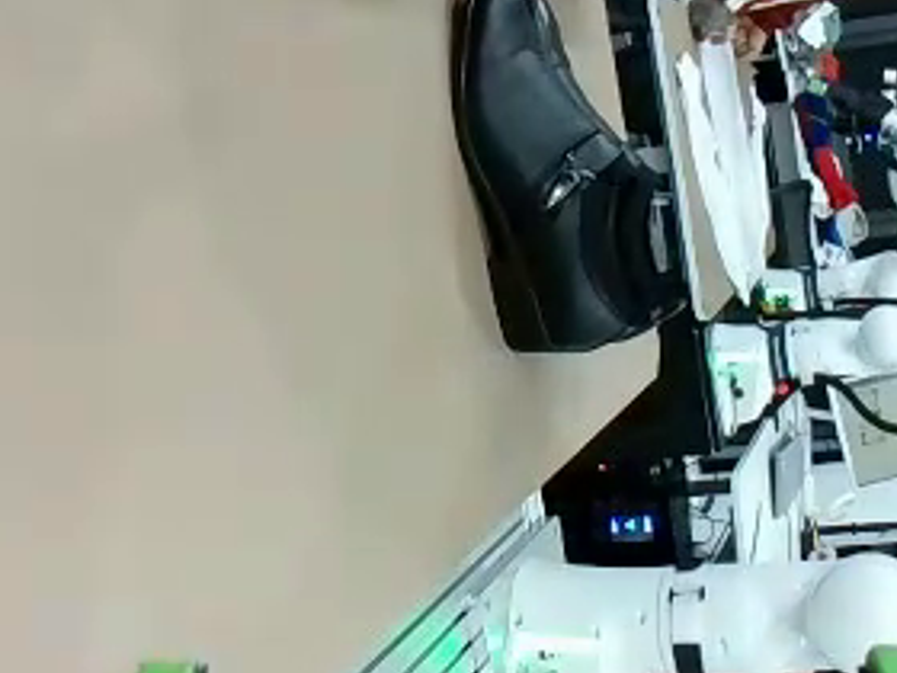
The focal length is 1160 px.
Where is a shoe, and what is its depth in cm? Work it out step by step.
Pixel: (562, 190)
Opposite edges: (469, 175), (619, 140)
Apparent span = √((619 − 469)² + (175 − 140)²) = 154 px
Physical span ≈ 10.4 cm
Depth = focal length × physical span / apparent span = 1160 × 10.4 / 154 = 78.3 cm
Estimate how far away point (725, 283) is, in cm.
239.2
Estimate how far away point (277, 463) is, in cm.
51.1
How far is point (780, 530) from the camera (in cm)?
278.9
